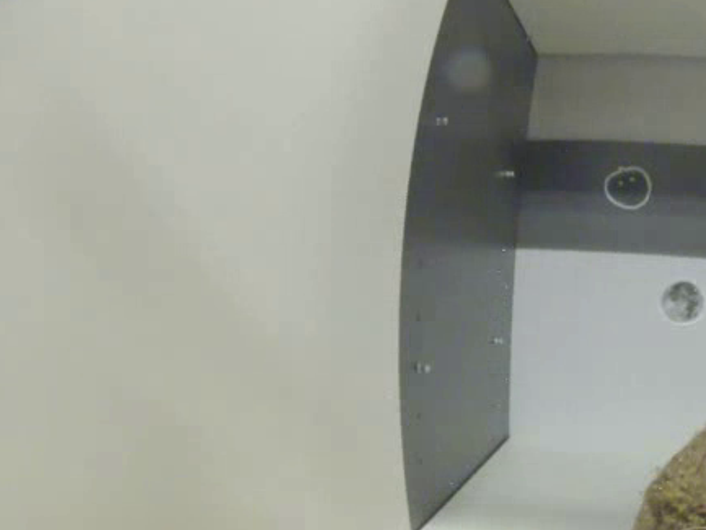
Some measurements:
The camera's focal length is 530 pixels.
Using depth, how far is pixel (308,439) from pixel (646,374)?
37.5 cm.
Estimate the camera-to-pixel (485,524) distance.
28.6 cm.
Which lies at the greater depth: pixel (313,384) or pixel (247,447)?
Pixel (313,384).
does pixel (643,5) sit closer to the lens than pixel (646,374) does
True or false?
True.
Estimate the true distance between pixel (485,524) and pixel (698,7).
48.4 cm.
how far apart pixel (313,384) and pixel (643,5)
41.6 cm.
